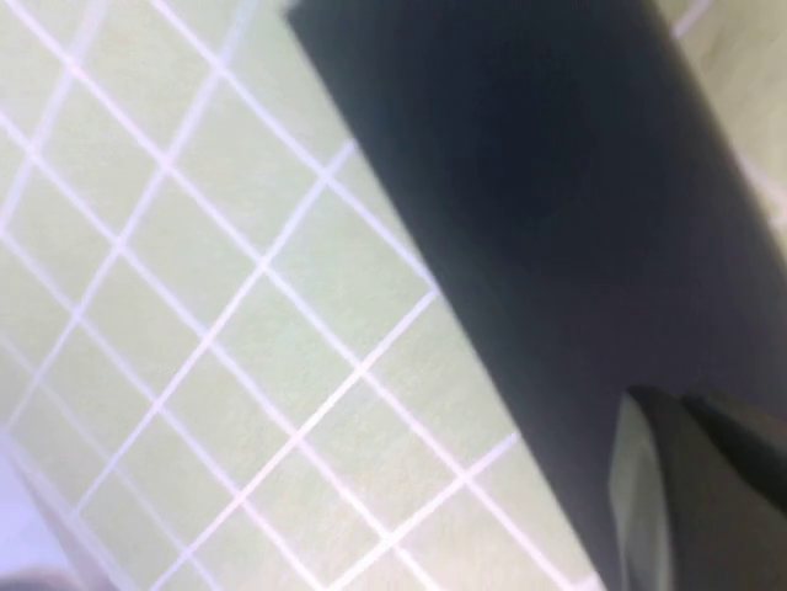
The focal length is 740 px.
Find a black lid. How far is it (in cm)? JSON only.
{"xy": [553, 234], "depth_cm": 20.1}
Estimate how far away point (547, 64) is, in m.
0.188
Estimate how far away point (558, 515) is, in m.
0.226
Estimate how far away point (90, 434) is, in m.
0.308
